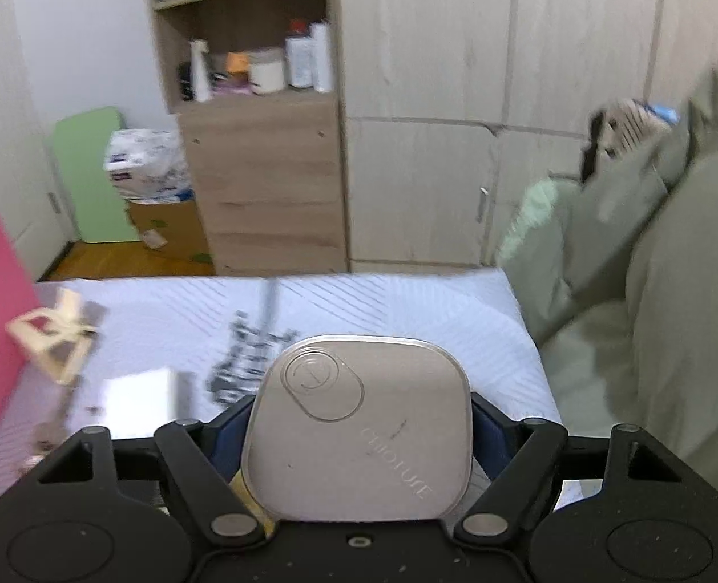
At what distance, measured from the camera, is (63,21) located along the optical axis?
1056 millimetres

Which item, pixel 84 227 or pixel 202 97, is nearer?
pixel 202 97

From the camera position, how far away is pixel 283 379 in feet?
0.39

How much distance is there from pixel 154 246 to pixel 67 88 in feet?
2.56

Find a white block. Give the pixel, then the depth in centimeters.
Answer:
(142,402), 18.0 centimeters

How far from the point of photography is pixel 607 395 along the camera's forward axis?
0.656 ft

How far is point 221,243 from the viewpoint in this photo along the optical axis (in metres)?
1.31

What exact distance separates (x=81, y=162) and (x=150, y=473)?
1838 mm

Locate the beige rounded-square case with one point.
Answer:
(359, 425)

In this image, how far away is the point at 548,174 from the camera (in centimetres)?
100.7

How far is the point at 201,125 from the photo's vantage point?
1043 millimetres

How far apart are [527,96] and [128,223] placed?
153.1 centimetres

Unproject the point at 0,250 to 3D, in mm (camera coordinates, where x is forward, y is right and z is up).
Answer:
(201, -232, 29)

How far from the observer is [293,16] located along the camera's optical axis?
1017 mm

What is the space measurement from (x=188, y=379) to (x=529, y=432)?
188 millimetres

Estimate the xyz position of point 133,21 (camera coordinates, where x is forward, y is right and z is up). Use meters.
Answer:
(1.103, -0.783, 0.949)

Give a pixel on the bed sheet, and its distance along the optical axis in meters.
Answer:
(422, 311), 0.255 meters

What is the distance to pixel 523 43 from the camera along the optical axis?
2.611 feet

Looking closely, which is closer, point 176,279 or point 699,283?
point 699,283
